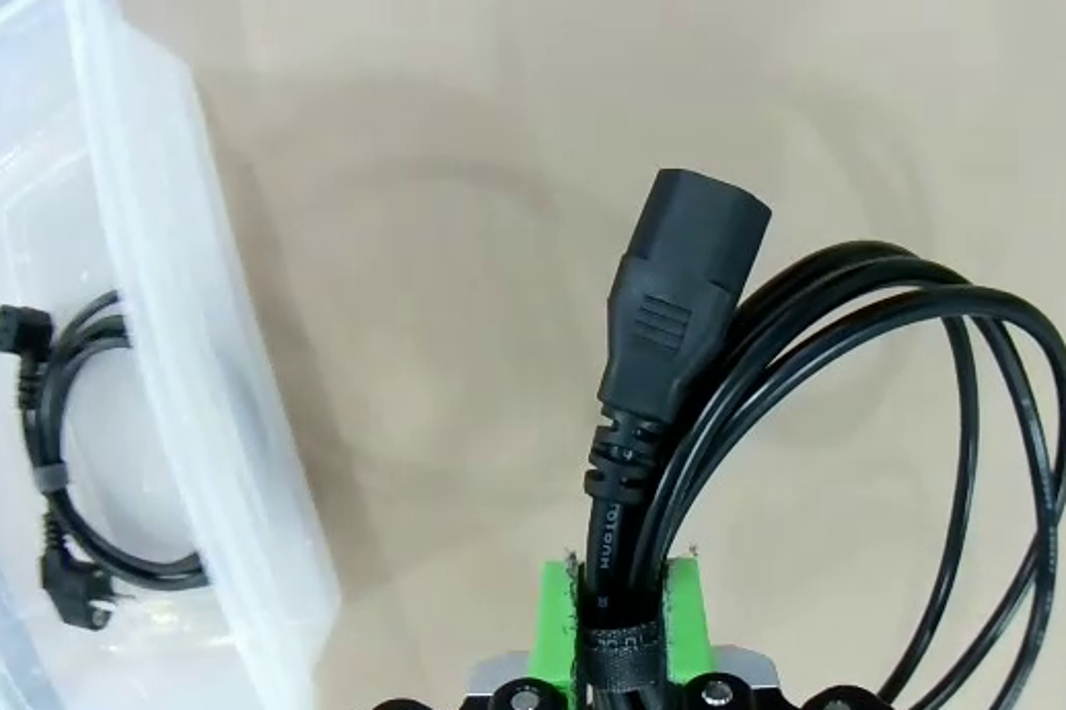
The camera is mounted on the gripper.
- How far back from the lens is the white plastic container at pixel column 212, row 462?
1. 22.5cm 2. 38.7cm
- 1.
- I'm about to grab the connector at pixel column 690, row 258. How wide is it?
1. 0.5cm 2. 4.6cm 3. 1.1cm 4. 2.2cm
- 4.
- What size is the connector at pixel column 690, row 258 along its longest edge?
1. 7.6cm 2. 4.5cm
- 2.
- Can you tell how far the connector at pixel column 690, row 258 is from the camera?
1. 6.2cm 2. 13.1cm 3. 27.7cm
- 2.
